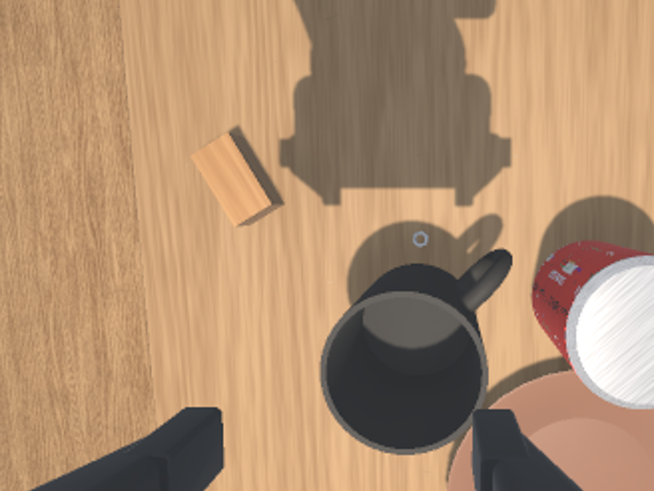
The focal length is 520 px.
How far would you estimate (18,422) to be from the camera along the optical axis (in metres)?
1.404

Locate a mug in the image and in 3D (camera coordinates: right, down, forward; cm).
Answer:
(411, 356), at (6.0, 7.6, 34.7)

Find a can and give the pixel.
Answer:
(631, 322)

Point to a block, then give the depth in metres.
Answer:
(238,180), 0.342 metres

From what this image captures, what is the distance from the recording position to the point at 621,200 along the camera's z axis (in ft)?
1.015

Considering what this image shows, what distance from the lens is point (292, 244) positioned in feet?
1.196

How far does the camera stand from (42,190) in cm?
133.5

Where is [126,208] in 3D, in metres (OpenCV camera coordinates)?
(-0.435, -0.080, 1.291)

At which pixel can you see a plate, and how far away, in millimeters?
(621, 470), 318 millimeters

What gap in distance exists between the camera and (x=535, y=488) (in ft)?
0.257

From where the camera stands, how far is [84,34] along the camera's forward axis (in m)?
1.279

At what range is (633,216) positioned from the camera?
1.011 feet

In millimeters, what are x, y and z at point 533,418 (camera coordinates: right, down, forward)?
(141, 117, 325)

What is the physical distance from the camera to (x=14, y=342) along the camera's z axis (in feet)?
4.550

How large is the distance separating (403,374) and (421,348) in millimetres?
22
